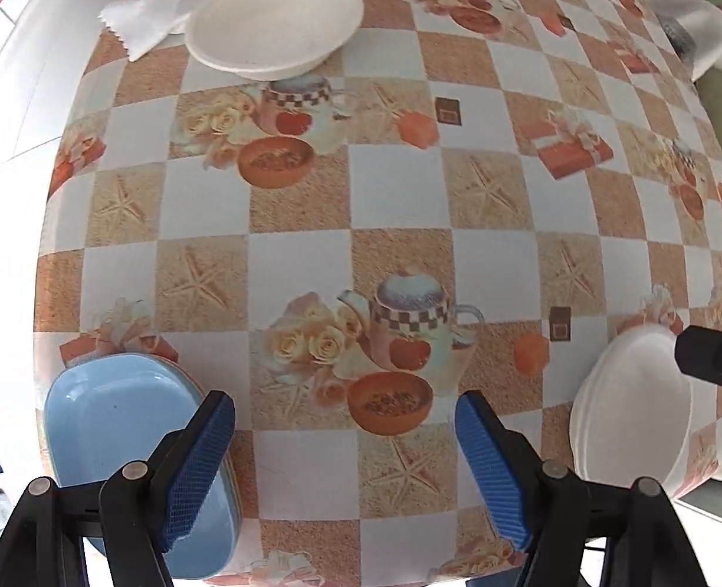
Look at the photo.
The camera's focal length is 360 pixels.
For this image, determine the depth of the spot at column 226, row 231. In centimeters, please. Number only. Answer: 22.2
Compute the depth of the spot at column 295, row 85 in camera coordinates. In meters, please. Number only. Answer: 0.239
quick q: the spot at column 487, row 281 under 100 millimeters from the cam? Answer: no
